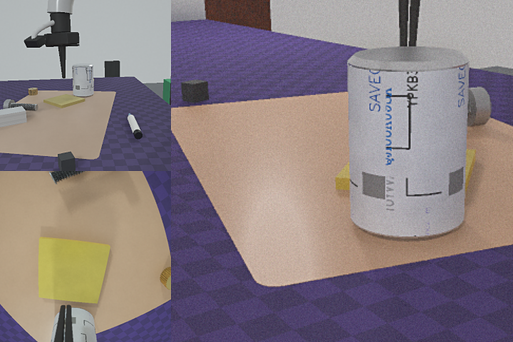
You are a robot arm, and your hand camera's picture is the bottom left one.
In order to align with the gear at 170,278, should the arm translate left or right?
Answer: right
fingers to the tile at 71,269 how far
(Unit: inches) Leave out the unit.
Answer: 2.8
How far past the fingertips, in the pointing direction, is the gear at 170,278? (Unit: inches) Leave out the unit.
Answer: 2.1
